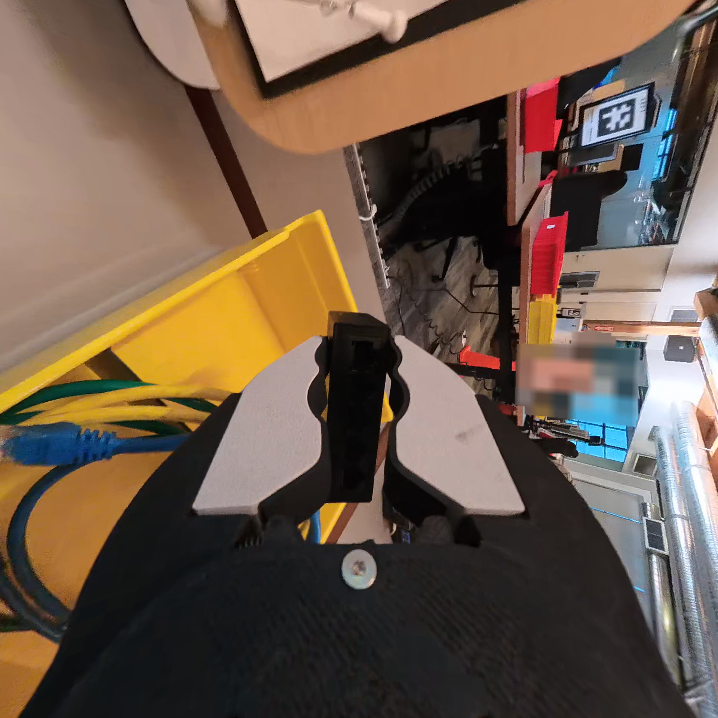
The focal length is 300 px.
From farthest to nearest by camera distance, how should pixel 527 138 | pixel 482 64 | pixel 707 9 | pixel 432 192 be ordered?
pixel 707 9, pixel 432 192, pixel 527 138, pixel 482 64

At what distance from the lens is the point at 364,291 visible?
0.430 m

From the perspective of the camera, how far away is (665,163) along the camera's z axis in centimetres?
494.2

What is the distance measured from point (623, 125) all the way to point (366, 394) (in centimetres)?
241.9

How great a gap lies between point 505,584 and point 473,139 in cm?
334.7

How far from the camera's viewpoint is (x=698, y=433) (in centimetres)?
481.4

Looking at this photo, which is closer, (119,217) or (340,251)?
(119,217)

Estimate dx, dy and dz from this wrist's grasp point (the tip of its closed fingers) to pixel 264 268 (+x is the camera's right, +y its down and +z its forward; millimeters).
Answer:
(-78, -67, 105)

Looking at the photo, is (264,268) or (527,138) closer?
(264,268)

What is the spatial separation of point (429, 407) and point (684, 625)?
6747mm

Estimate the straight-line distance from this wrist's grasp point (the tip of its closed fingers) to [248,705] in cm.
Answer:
11.9

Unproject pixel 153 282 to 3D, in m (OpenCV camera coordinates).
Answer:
(-0.146, -0.054, 0.214)

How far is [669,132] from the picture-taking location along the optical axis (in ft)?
15.517

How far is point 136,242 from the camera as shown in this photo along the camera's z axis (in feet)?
0.667

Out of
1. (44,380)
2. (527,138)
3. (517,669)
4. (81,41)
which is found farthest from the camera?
(527,138)

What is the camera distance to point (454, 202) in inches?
63.74

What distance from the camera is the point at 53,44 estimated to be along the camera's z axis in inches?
6.44

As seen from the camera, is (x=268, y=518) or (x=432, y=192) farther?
(x=432, y=192)

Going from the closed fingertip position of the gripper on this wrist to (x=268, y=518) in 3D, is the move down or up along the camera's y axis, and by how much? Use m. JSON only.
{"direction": "down", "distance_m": 0.042}

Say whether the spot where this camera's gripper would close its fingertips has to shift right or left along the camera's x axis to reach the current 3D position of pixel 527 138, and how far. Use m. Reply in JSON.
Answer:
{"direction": "right", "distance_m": 0.662}

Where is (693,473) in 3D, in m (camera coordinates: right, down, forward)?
(4.965, 1.696, 4.471)

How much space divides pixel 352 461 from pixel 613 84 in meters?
4.067

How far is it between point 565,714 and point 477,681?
0.010 m

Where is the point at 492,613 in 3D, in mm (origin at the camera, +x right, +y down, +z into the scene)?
(20, 38, 45)

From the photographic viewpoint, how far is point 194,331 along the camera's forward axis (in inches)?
9.39

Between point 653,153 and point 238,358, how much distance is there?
7.576 metres

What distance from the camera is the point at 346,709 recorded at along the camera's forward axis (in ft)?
0.122
